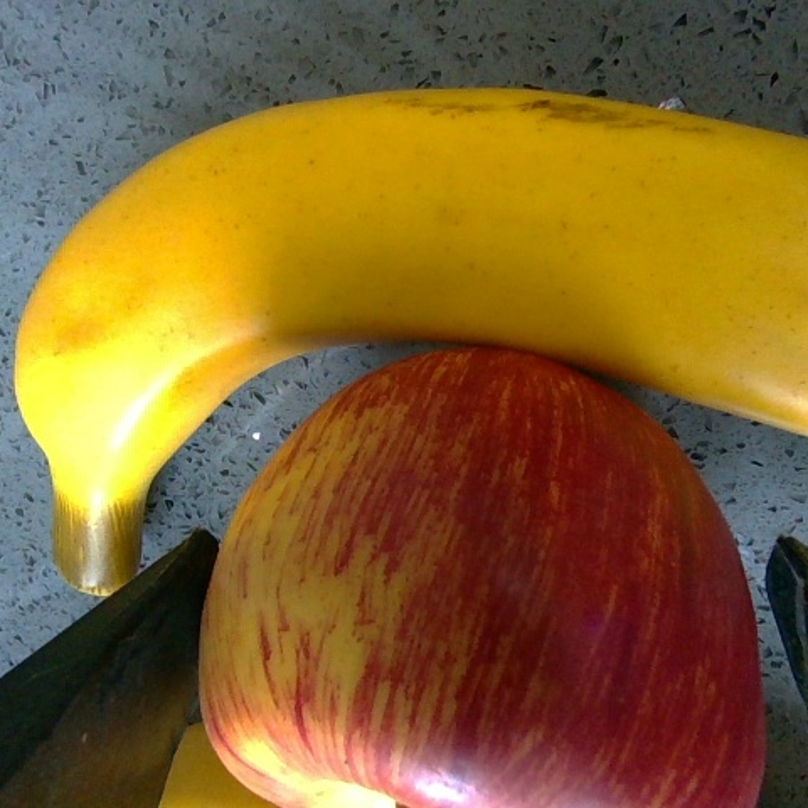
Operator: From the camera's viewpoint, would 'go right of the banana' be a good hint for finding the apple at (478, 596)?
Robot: No.
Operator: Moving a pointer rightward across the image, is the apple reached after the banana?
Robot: No.
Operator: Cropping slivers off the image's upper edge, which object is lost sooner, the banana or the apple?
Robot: The banana.
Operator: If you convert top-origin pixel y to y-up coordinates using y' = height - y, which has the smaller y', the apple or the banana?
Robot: The apple.
